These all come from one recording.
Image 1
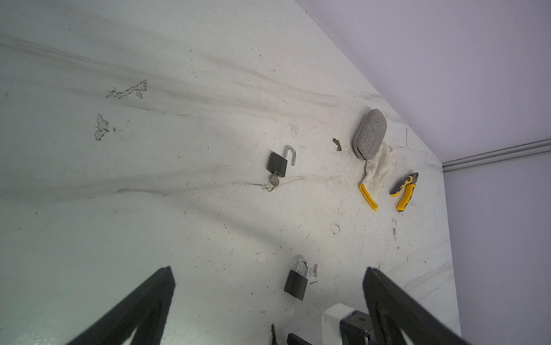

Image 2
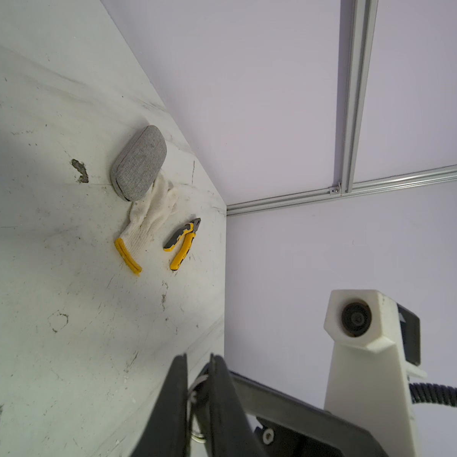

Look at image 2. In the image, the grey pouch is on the left.
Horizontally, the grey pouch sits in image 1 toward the right.
